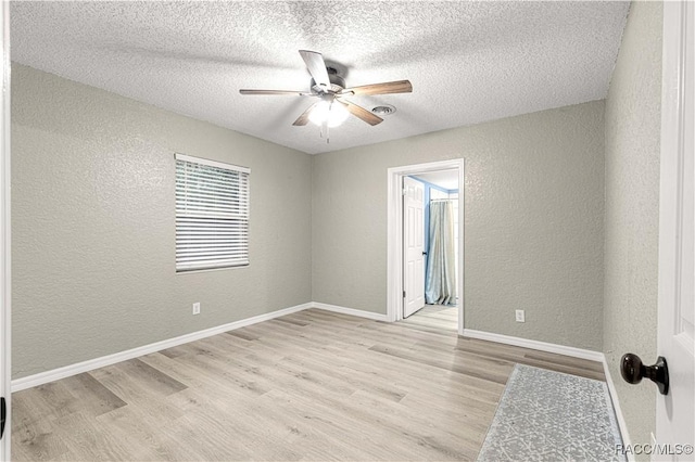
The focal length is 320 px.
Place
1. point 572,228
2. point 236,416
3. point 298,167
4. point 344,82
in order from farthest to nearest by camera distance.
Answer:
point 298,167
point 572,228
point 344,82
point 236,416

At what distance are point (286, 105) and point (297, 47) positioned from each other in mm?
957

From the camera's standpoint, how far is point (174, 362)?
2795mm

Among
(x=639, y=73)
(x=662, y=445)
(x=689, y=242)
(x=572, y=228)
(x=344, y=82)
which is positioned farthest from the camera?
(x=572, y=228)

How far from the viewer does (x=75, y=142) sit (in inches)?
101

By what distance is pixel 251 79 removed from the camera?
2514 mm

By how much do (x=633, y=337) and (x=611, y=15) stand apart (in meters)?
1.74

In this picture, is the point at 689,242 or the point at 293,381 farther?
the point at 293,381

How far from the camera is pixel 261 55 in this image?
2188 mm

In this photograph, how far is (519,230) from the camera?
323 cm

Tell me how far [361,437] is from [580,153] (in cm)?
301

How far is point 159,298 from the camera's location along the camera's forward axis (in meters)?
3.09

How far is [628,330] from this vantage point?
1694 mm

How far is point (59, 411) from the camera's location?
2.03 m

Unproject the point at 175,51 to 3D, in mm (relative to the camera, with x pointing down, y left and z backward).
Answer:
(-1213, 1161, -2150)

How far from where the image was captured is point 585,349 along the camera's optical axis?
290 centimetres

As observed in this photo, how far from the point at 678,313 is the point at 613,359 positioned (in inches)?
85.2

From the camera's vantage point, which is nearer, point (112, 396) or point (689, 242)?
point (689, 242)

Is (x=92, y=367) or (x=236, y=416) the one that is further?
(x=92, y=367)

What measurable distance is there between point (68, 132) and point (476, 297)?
4.03 meters

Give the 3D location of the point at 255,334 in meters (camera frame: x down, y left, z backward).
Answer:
(1.16, 1.03, -3.56)

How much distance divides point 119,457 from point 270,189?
10.2 ft

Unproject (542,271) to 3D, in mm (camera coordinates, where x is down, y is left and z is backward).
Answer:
(398, -1905, -3115)
